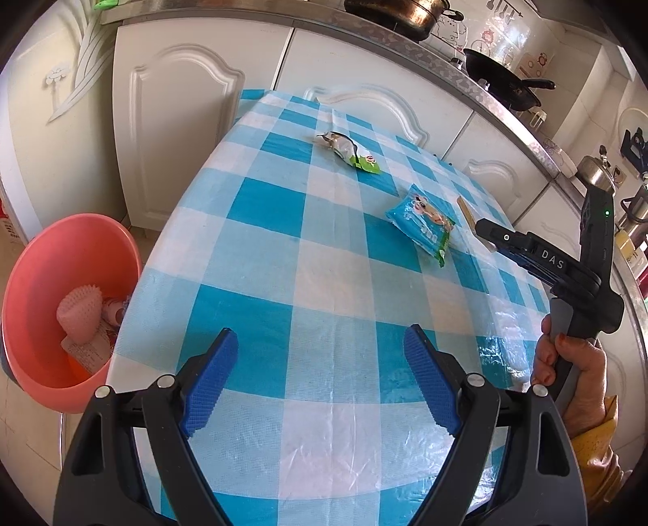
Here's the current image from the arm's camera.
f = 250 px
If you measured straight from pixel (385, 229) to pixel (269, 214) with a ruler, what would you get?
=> Estimated: 11.1 cm.
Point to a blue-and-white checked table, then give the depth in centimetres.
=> (308, 283), 16.1 cm
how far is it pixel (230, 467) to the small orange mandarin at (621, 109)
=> There isn't a small orange mandarin in this view.
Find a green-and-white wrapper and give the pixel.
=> (350, 153)
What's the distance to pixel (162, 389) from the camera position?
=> Its depth is about 6.2 cm.
